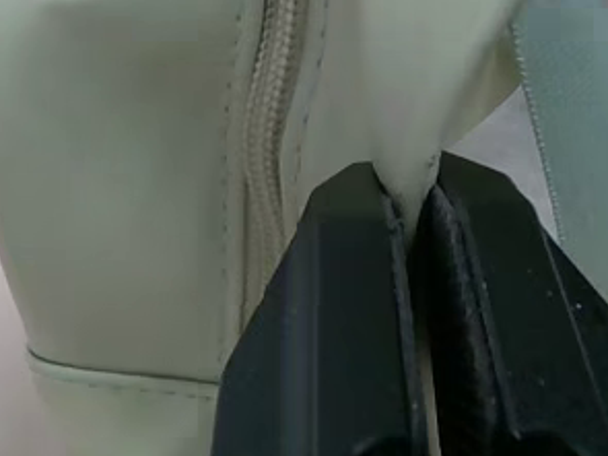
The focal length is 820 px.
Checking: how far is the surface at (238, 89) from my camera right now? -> 11.2 cm.
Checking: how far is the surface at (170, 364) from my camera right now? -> 13.8 cm.
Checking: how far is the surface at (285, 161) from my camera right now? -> 11.2 cm.
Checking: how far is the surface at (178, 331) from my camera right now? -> 13.5 cm.
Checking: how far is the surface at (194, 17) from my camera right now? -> 10.9 cm.
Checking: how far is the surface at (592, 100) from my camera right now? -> 10.8 cm.
